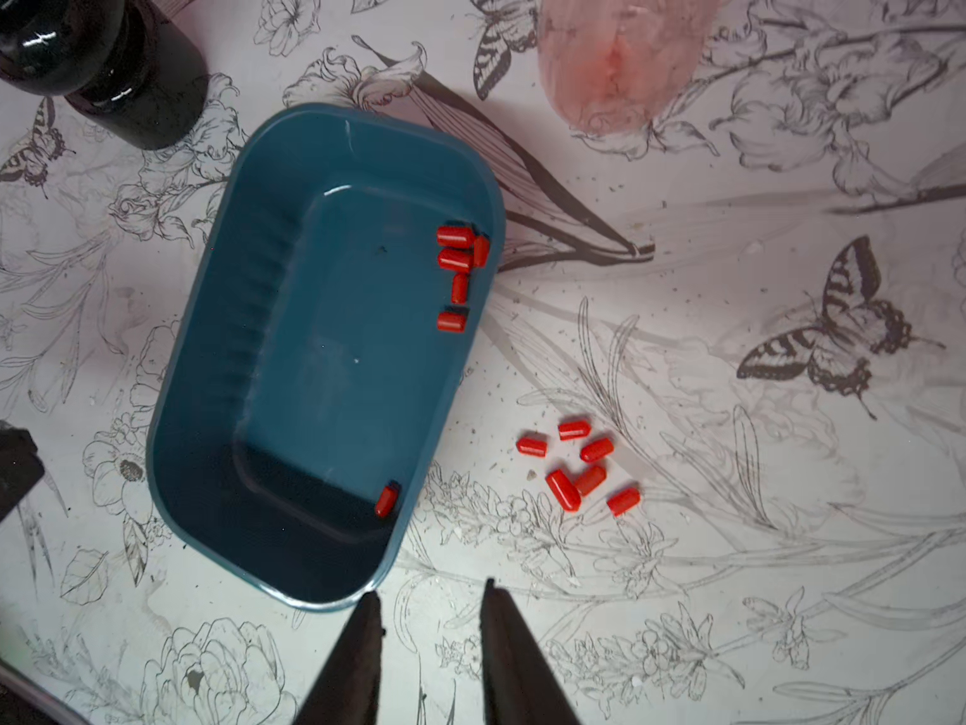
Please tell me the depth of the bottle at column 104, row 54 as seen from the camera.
26.5 cm
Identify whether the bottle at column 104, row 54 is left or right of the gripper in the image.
left
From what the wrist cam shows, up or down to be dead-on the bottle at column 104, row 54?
up
